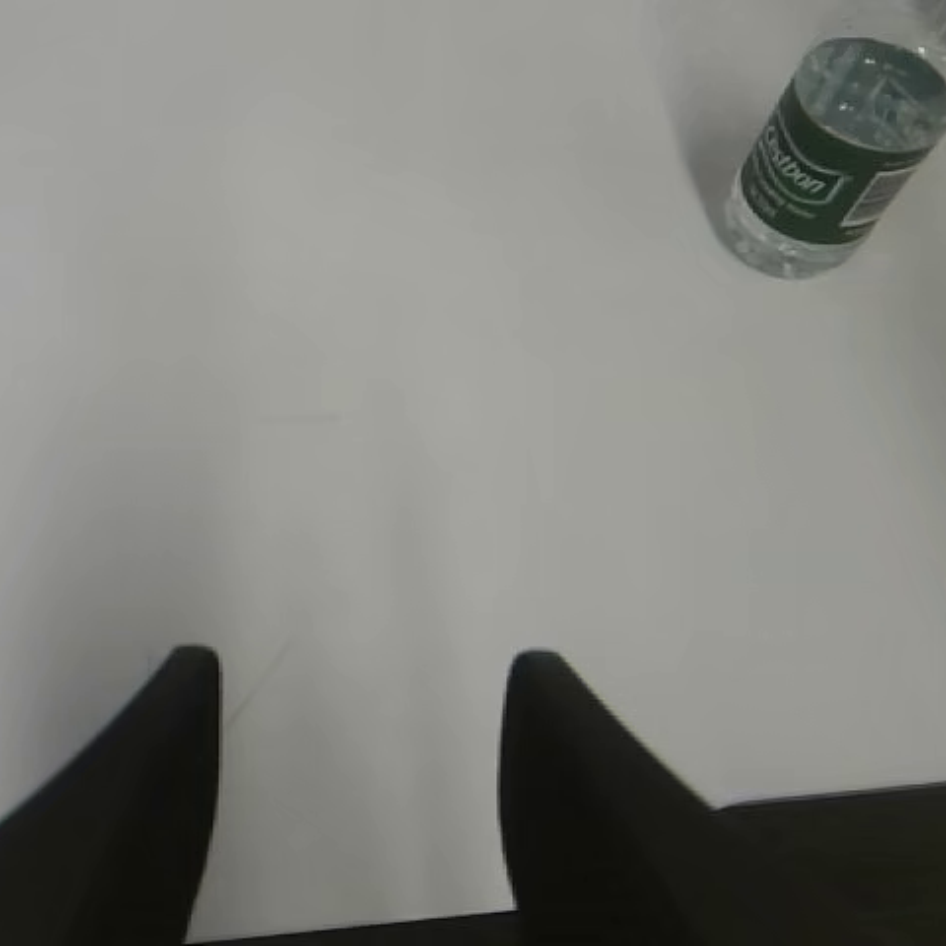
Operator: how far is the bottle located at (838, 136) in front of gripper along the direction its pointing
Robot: Around 29.1 cm
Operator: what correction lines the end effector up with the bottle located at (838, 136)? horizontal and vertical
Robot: Right by 18.1 cm; up by 4.7 cm
